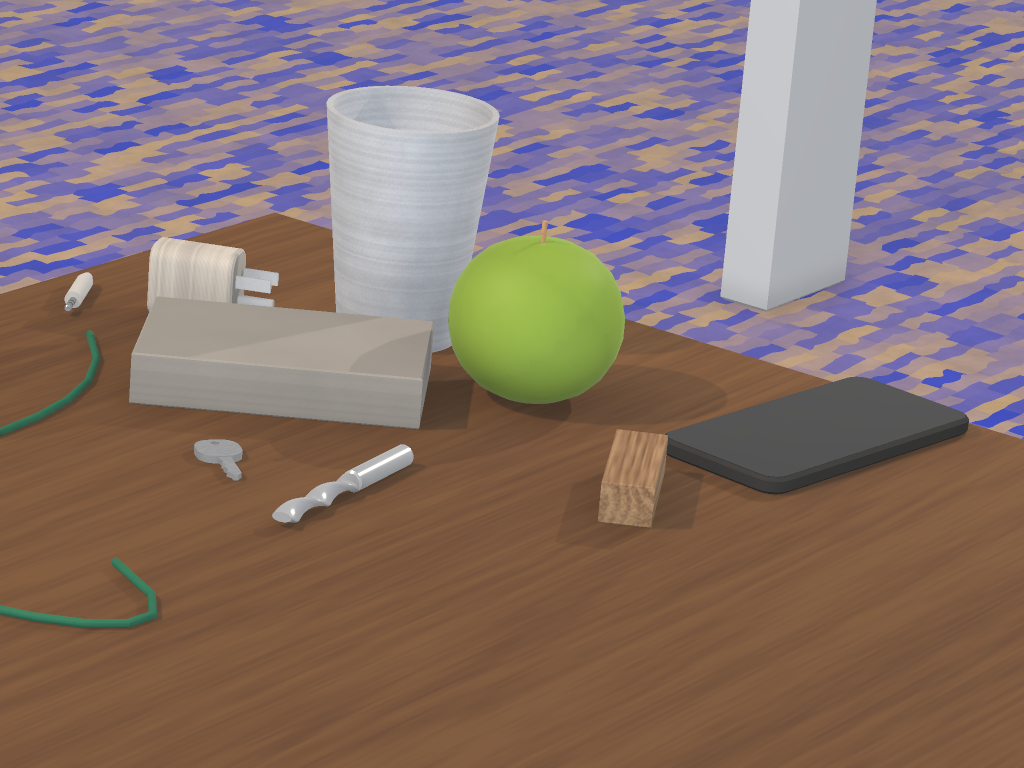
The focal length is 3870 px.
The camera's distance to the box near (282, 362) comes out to one hundred seventy-seven centimetres.
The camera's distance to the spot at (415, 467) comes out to one hundred seventy-three centimetres.
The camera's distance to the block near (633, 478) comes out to one hundred sixty-nine centimetres.
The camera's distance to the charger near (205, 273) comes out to one hundred eighty-eight centimetres.
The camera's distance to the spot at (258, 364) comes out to one hundred seventy-seven centimetres.
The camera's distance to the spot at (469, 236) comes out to one hundred eighty-seven centimetres.
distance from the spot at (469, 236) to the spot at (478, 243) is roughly two hundred eighty-nine centimetres
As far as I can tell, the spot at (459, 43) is five hundred sixty-eight centimetres from the camera.
